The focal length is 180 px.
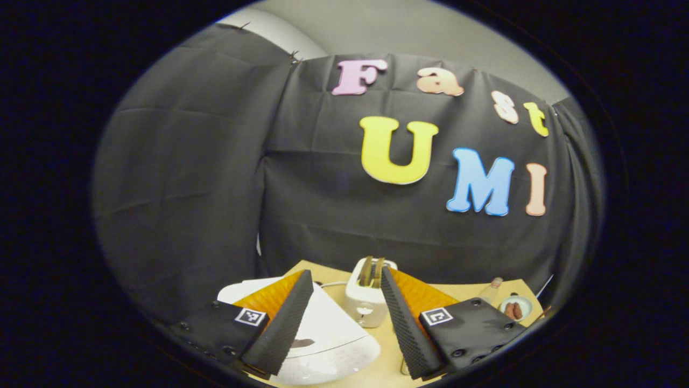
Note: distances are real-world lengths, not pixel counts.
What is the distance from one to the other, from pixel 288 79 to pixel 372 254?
4.185 ft

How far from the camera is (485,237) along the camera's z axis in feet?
2.01

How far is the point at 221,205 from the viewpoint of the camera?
646mm

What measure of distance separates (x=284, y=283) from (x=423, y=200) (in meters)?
0.71

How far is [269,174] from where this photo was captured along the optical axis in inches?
34.46

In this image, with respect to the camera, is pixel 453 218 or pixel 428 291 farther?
pixel 453 218

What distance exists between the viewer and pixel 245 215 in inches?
30.53

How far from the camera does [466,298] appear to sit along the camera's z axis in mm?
498

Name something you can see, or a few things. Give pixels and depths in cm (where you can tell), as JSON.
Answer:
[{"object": "tabletop", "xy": [463, 293], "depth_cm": 54.5}, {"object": "white rice cooker", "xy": [328, 337]}]

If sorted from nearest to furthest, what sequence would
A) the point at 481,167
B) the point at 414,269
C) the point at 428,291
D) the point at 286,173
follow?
the point at 428,291 → the point at 481,167 → the point at 414,269 → the point at 286,173

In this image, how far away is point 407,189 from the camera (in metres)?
0.71

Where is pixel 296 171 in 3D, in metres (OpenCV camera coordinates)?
(-0.248, -0.155, 0.837)

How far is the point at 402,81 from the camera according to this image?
26.26 inches

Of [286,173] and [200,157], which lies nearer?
[200,157]

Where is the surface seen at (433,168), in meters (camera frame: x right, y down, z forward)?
(0.390, -0.146, 0.676)

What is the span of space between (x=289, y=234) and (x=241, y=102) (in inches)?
33.23

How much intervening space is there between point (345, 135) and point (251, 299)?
2.626ft

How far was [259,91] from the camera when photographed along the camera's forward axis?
685 millimetres
